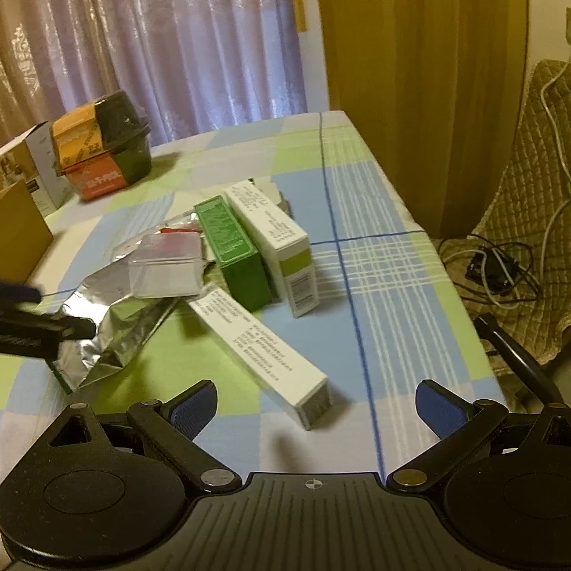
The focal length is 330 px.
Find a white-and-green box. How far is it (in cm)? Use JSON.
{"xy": [272, 235], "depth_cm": 22.3}
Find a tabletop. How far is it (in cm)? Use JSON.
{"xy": [402, 280], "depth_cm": 27.8}
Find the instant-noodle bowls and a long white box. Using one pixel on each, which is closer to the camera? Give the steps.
Instant-noodle bowls: at (98, 145), depth: about 40.8 cm
Long white box: at (262, 352), depth: about 19.9 cm
Compare the depths: 19.9 < 40.8
Answer: long white box
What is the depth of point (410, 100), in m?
0.61
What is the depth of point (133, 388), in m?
0.23
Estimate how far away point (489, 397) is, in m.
0.20
